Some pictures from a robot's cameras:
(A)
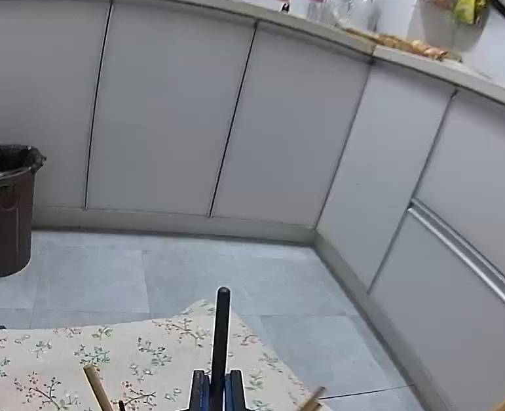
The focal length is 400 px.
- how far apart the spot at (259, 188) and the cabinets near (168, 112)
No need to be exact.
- ~0.40 m
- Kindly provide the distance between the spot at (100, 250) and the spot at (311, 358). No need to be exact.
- ~0.71 m
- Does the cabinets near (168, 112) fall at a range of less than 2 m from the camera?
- yep
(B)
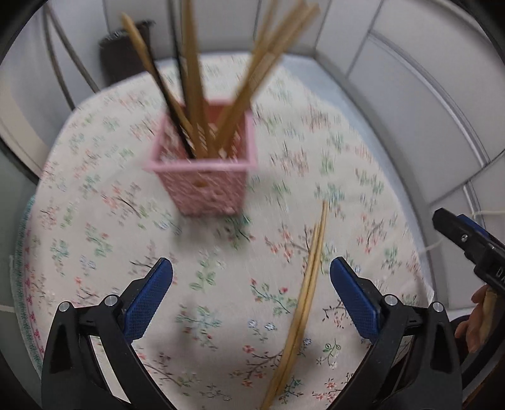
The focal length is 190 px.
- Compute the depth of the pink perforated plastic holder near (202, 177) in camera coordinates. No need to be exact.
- ~0.13 m
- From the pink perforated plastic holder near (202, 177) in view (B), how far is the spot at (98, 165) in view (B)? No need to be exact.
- ~0.21 m
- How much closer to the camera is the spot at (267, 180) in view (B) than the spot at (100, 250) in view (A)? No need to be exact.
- 0.93 m
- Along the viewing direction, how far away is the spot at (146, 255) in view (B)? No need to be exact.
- ~0.19 m
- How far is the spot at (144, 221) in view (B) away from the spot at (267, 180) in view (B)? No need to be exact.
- ~0.16 m
